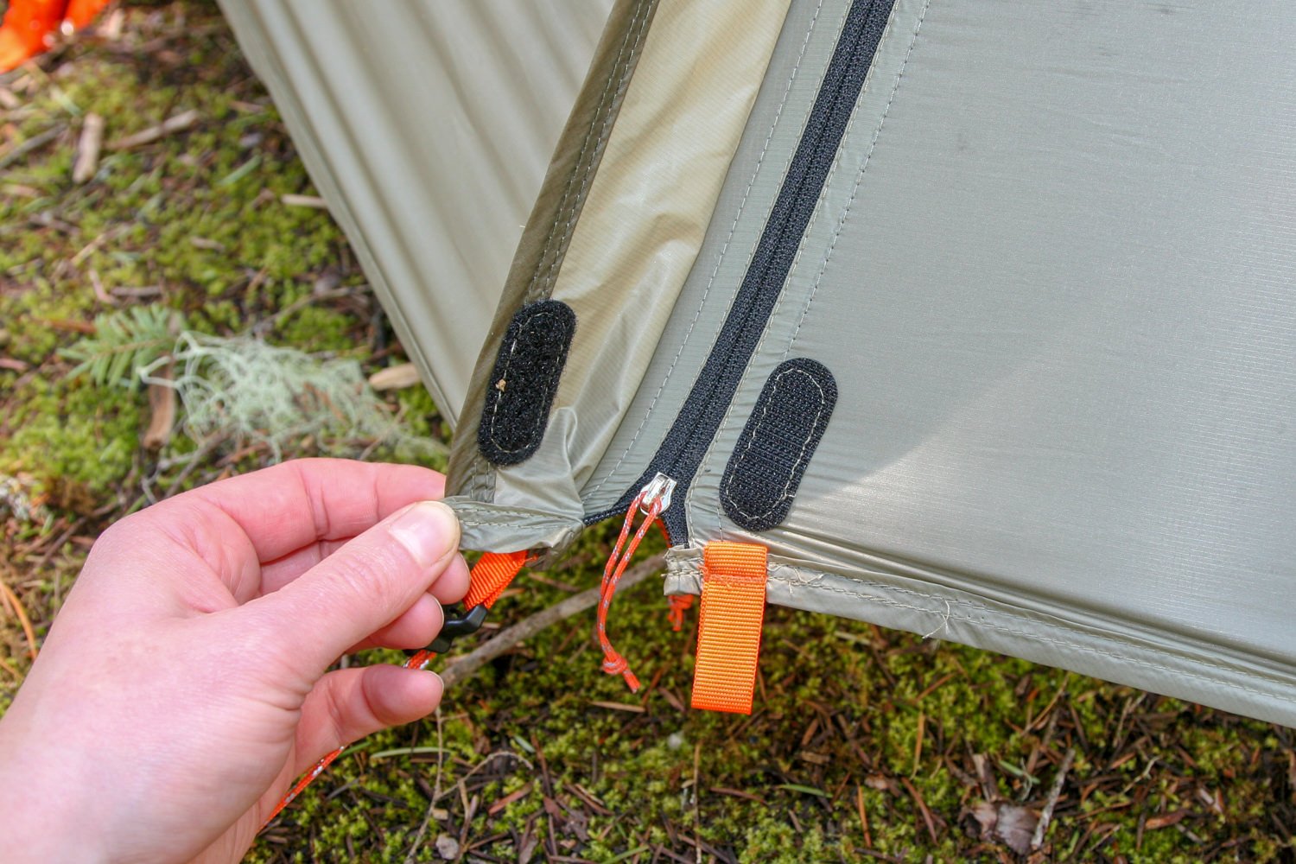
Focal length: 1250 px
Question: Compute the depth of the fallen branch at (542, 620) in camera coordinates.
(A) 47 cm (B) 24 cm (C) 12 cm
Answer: A

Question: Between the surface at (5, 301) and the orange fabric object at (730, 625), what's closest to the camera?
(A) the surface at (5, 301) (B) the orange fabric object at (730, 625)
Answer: B

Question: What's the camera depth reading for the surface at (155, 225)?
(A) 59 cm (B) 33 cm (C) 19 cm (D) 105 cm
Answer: A

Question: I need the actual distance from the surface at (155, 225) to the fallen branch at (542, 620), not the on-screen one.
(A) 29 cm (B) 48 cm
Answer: A

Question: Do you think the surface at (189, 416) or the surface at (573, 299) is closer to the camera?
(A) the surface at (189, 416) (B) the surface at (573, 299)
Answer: B

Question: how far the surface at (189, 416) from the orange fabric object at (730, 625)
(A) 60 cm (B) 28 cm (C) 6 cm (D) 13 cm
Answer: B

